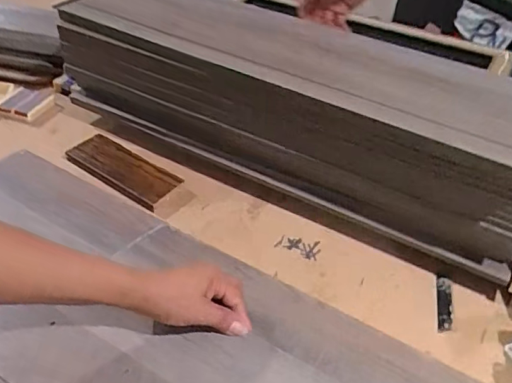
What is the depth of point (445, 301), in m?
0.553
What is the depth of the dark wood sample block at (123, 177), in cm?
70.0
